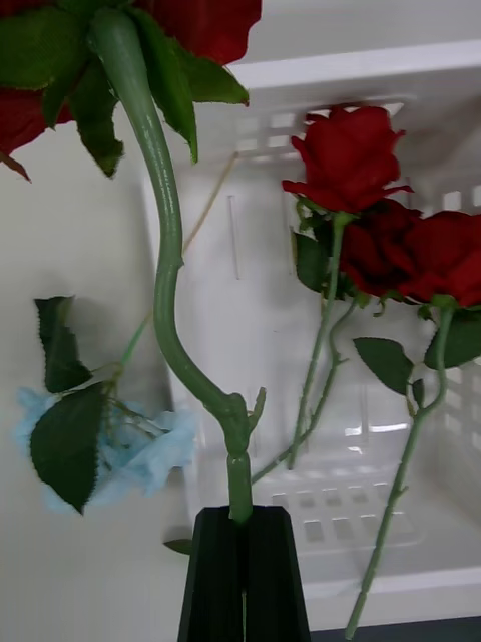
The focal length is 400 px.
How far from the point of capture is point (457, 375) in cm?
34.4

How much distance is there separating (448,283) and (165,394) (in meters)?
0.265

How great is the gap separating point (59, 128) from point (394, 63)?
275 mm

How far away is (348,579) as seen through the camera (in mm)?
292

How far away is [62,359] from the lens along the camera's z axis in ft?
1.067

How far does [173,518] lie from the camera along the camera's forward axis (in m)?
0.412

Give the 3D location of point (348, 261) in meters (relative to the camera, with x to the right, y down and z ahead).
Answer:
(0.087, -0.047, 0.304)

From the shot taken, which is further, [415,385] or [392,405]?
[392,405]

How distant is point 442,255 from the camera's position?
0.813 feet

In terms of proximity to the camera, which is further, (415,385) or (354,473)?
(354,473)

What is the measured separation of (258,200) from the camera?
0.345m

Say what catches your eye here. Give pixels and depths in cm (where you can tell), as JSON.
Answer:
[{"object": "blue flower", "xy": [139, 450], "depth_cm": 32.1}, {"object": "red rose", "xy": [201, 25]}]

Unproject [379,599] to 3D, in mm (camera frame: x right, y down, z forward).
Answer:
(159, 306, 430)

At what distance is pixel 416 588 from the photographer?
29.1cm

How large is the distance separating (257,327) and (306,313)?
0.047 metres

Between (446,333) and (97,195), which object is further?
(97,195)

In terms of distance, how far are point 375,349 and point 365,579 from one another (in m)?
0.172

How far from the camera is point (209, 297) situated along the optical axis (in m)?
0.359
